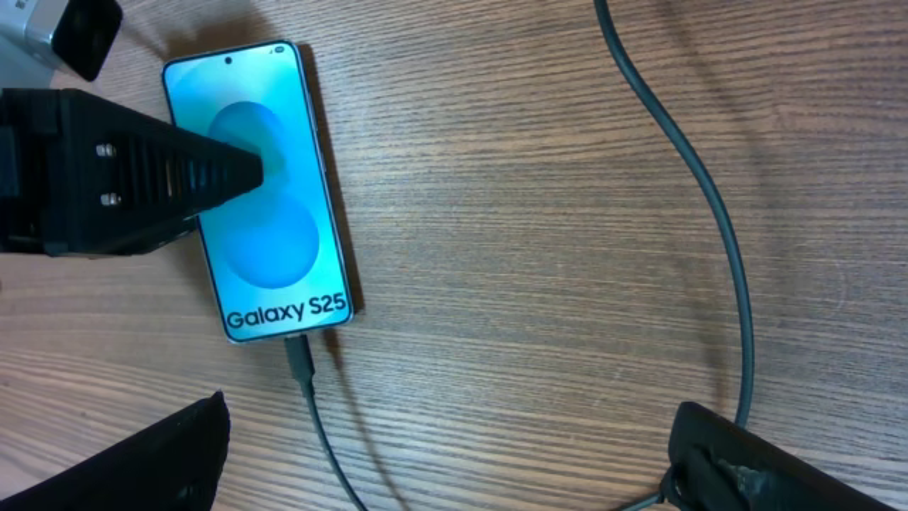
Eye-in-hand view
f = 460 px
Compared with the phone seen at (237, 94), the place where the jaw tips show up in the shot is lower.
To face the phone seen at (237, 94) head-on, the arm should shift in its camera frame up.
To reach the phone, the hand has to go left.
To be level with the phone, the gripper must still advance 0.169 m.
